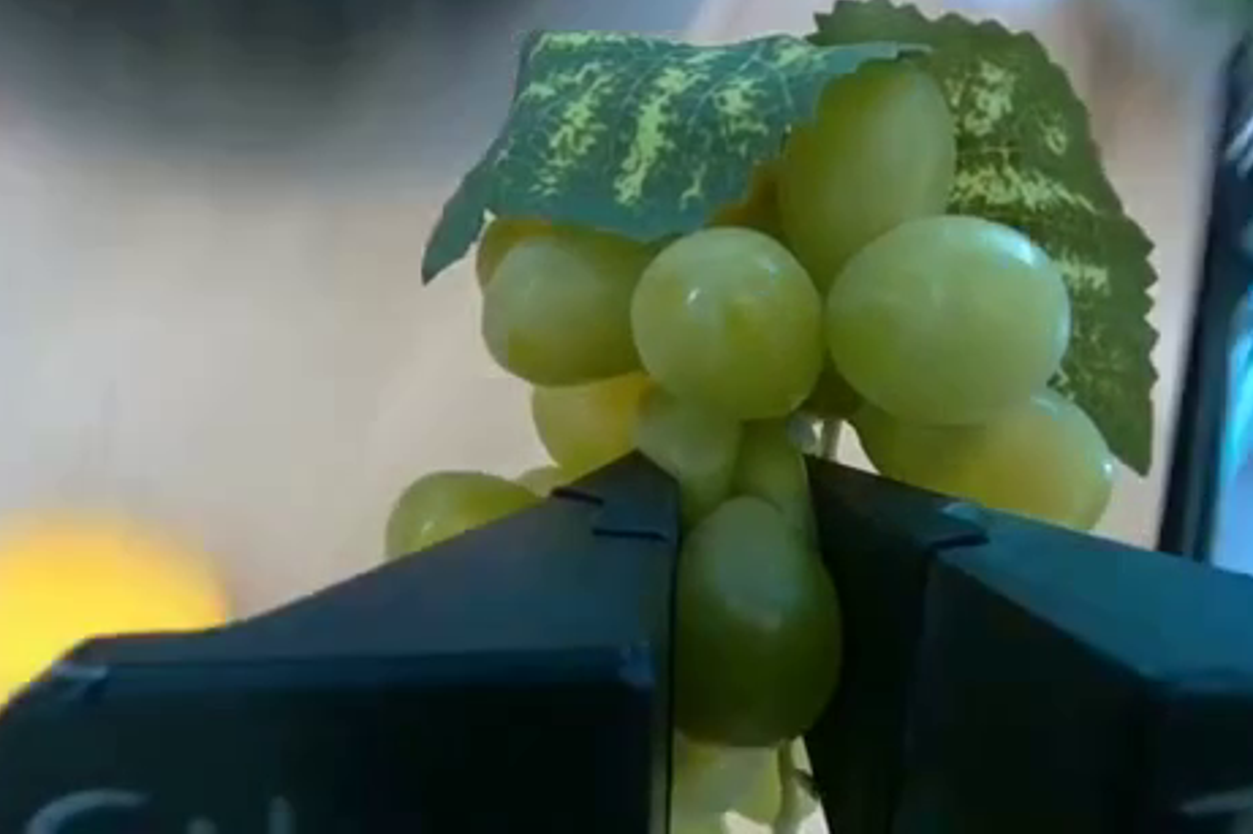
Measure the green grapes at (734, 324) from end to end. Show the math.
True size ≈ 2.0 cm
Opposite edges: (631, 324), (819, 324)
Size in pixels = 819 - 631 = 188 px
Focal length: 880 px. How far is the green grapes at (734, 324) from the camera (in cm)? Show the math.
Depth = focal length × true size / size in pixels = 880 × 2.0 / 188 = 9.4 cm
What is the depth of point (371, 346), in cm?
28.9
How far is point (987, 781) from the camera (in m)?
0.06
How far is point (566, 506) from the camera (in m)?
0.08
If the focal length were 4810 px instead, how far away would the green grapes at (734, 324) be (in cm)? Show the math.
Depth = focal length × true size / size in pixels = 4810 × 2.0 / 188 = 51.2 cm
